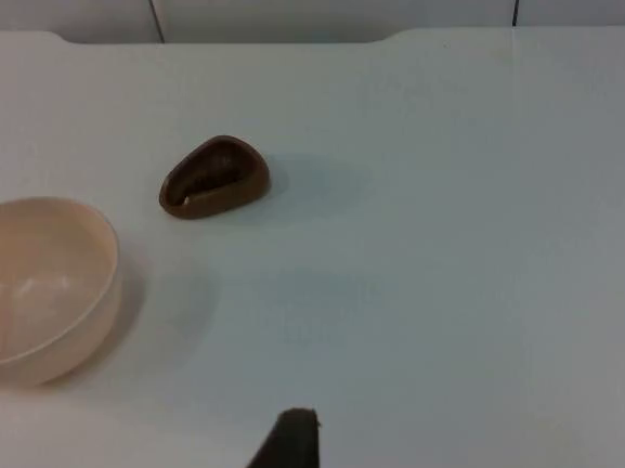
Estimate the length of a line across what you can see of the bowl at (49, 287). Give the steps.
Actual size ≈ 13.0 cm
Edges: (61, 198), (61, 376)
Size in pixels = 376 - 198 = 178 px
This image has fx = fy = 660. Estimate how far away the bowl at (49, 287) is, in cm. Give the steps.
Depth = focal length × actual size / size in pixels = 660 × 13.0 / 178 = 48.2 cm
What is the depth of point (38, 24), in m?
0.76
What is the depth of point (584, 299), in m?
0.48
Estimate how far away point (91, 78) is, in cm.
70.4
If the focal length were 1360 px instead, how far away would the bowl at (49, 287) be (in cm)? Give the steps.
Depth = focal length × actual size / size in pixels = 1360 × 13.0 / 178 = 99.3 cm
